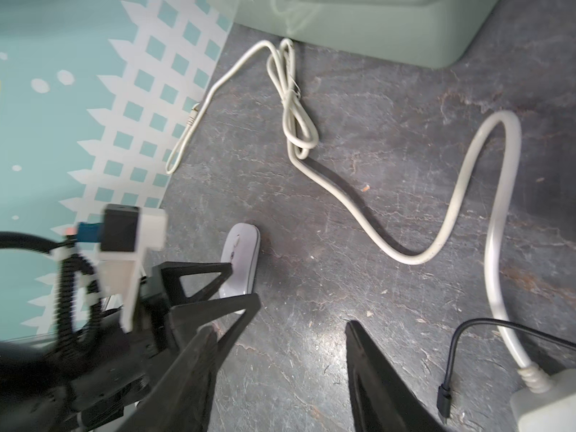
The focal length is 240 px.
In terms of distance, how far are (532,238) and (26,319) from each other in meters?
0.853

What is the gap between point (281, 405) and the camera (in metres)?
0.274

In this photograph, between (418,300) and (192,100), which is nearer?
(418,300)

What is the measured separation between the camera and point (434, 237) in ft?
0.686

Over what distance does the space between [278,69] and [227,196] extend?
0.185 m

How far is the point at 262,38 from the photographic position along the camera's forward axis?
38.0 cm

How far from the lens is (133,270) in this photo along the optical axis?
0.615 ft

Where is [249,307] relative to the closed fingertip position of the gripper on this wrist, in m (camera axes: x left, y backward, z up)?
(0.033, -0.129, -0.031)

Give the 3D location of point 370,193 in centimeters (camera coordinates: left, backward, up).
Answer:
(-8.2, -24.7, 2.2)

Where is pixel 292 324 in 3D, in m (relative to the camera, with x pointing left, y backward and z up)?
(-0.005, -0.279, -0.115)

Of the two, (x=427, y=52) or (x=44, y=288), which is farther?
(x=44, y=288)

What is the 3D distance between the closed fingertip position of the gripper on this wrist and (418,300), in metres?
0.162

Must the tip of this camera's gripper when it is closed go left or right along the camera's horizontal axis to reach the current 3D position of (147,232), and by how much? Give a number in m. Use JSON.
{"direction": "left", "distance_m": 0.109}

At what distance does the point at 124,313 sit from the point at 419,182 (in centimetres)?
26.8

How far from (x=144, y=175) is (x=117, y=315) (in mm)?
419

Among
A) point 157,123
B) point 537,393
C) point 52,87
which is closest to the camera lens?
point 537,393

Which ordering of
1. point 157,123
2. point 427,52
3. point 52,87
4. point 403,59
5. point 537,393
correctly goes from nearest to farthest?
point 537,393 → point 427,52 → point 403,59 → point 52,87 → point 157,123

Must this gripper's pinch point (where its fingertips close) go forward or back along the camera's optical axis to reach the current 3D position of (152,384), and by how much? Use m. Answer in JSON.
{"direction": "forward", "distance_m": 0.086}

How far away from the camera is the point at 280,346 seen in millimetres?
285

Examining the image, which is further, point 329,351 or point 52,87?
point 52,87

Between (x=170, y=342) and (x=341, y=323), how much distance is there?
0.157 meters

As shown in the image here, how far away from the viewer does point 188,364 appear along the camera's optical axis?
7.3 cm

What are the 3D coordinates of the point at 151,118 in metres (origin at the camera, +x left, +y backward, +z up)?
(0.290, -0.493, 0.192)

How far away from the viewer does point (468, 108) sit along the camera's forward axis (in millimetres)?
207

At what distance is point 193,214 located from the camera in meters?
0.435

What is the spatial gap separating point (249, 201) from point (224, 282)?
4.41 inches

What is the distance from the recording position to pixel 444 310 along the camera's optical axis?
20.0 centimetres
